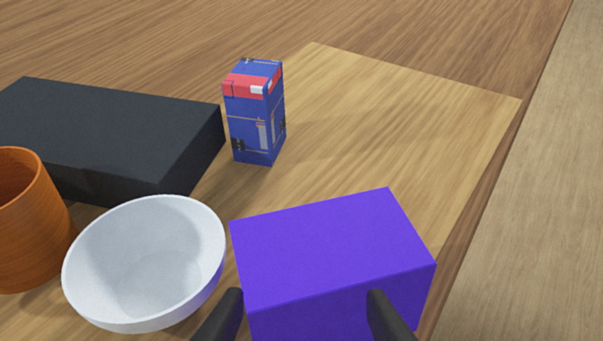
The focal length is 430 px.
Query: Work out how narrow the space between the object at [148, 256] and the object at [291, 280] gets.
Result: 6 mm
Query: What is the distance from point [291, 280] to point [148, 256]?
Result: 144 mm
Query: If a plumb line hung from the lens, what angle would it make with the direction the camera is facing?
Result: 48 degrees
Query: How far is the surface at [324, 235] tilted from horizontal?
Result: 0 degrees
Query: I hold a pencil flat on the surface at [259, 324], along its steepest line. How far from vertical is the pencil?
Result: 0 degrees
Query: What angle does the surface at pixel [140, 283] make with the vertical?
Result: 90 degrees
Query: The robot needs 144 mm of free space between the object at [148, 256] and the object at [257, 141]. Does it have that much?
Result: No
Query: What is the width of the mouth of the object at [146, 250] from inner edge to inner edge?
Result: 96 mm
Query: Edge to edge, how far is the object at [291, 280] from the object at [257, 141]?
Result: 120 mm
